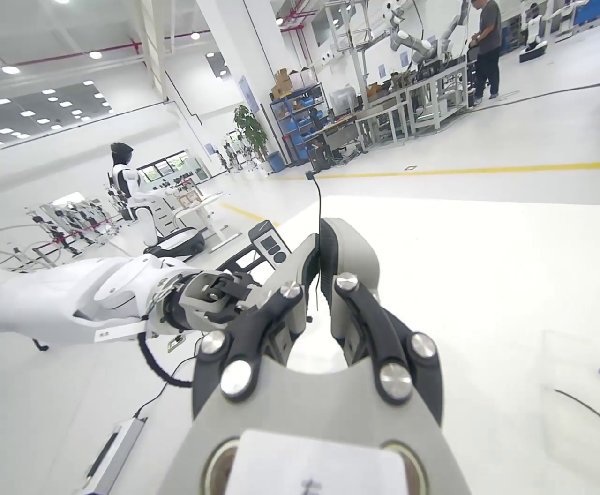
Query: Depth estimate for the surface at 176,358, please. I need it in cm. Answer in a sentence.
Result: Relative to the camera, the surface at 176,358 sits at a depth of 138.6 cm.
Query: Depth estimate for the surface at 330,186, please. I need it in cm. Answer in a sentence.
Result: Relative to the camera, the surface at 330,186 sits at a depth of 316.8 cm.
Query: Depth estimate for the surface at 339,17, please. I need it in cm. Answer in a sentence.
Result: Relative to the camera, the surface at 339,17 sits at a depth of 368.1 cm.
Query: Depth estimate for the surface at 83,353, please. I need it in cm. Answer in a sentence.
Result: Relative to the camera, the surface at 83,353 sits at a depth of 185.8 cm.
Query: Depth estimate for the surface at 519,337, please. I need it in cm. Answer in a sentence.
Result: Relative to the camera, the surface at 519,337 sits at a depth of 24.9 cm.
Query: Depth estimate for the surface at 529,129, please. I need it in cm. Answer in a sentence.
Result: Relative to the camera, the surface at 529,129 sits at a depth of 227.2 cm.
